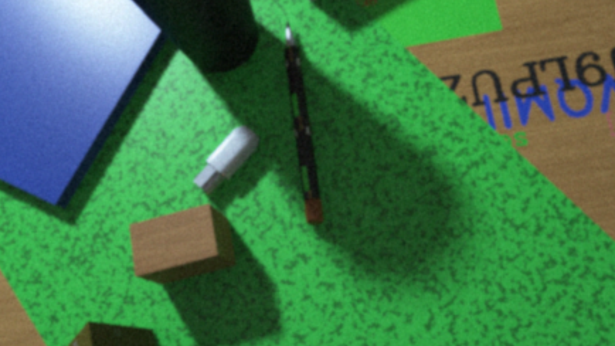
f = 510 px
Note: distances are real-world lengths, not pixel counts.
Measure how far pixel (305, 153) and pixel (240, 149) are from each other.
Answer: about 42 millimetres
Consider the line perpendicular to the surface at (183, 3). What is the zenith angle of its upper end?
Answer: about 84 deg
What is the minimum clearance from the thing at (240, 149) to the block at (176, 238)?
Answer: about 18 millimetres
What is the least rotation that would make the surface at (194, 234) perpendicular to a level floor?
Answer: about 90 deg
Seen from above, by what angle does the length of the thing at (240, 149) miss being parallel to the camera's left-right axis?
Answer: about 49 deg
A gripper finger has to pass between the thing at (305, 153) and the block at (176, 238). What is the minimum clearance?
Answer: about 49 millimetres
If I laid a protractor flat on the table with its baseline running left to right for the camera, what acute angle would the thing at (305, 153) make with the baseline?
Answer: about 83 deg
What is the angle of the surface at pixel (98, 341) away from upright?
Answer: about 2 deg
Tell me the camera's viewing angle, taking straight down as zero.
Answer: about 23 deg
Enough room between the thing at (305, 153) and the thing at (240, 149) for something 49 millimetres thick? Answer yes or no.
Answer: no
